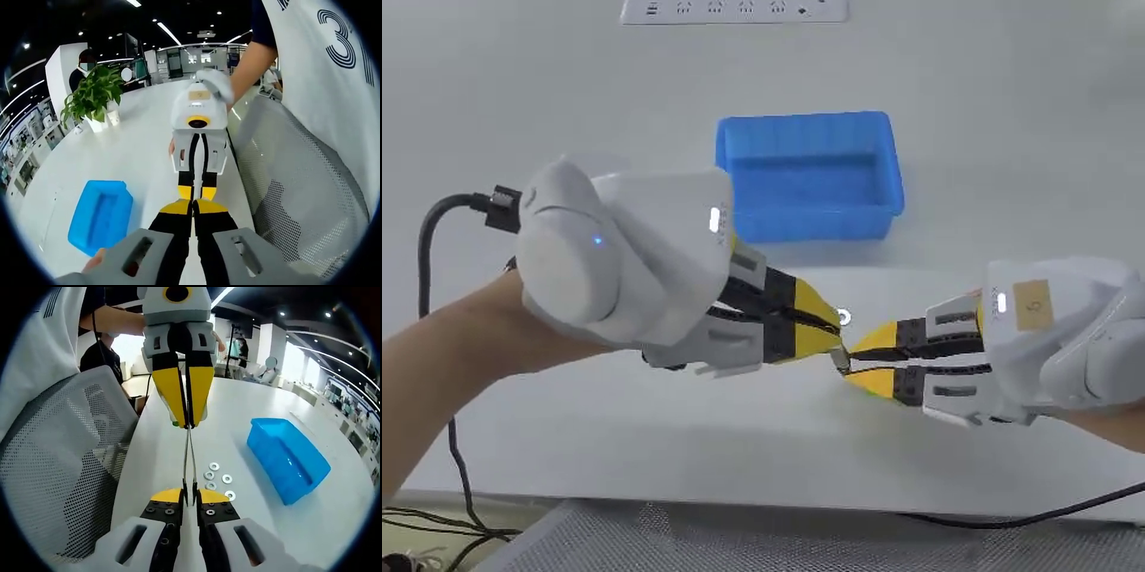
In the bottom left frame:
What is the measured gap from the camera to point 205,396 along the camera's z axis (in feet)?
0.283

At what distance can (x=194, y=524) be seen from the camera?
0.385 feet

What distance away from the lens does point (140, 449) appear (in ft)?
0.690

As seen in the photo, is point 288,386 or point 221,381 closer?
point 221,381

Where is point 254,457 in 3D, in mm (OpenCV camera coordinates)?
(116, 48, 211)

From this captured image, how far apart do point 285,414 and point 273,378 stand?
2022 millimetres

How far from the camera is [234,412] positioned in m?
0.351

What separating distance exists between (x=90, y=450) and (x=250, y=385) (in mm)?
818

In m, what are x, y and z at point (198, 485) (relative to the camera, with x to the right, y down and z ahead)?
(0.010, 0.074, 0.163)

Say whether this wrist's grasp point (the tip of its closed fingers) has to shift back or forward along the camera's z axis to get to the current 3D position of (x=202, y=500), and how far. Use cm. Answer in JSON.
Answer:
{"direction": "back", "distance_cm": 3.8}

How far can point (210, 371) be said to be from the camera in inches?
3.52

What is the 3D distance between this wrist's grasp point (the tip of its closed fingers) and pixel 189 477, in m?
0.048

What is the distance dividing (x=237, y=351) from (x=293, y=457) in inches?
77.09

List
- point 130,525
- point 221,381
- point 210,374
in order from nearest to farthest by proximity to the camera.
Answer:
point 130,525 → point 210,374 → point 221,381

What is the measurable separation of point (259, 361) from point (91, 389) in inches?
181.04

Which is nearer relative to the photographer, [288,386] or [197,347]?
[197,347]

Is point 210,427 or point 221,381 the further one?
point 221,381

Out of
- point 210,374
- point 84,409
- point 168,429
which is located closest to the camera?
point 210,374

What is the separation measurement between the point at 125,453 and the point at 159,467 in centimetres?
10.6

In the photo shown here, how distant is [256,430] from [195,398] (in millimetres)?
168

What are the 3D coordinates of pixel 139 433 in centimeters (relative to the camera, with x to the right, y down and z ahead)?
(-11.0, 0.1, 25.1)

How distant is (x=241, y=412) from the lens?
1.169 ft

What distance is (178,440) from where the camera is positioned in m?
0.239

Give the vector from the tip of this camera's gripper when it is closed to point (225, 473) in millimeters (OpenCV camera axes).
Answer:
(48, 2, 57)

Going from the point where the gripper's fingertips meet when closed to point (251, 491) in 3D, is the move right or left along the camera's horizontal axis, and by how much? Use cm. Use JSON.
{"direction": "right", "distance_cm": 8.4}

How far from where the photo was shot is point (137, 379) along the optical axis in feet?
11.388

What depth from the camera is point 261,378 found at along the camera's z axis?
1.800m
